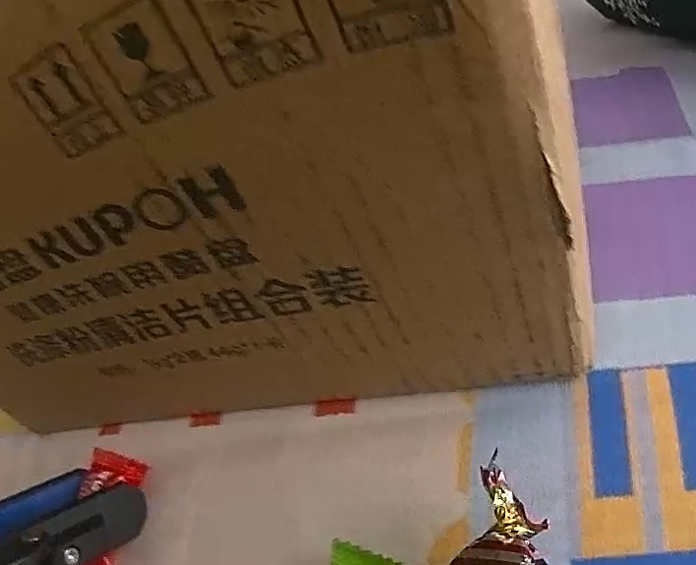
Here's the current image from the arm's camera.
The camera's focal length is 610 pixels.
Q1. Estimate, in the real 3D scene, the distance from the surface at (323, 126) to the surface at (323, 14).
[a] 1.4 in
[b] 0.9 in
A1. [b] 0.9 in

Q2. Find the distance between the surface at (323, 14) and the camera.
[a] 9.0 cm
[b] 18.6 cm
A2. [a] 9.0 cm

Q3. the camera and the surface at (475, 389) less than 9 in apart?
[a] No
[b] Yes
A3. [b] Yes

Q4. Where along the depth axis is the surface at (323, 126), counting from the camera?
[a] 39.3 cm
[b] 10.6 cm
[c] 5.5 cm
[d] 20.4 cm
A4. [b] 10.6 cm

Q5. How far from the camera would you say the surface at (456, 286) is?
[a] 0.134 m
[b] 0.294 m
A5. [a] 0.134 m

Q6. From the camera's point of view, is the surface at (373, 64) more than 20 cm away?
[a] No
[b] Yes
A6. [a] No

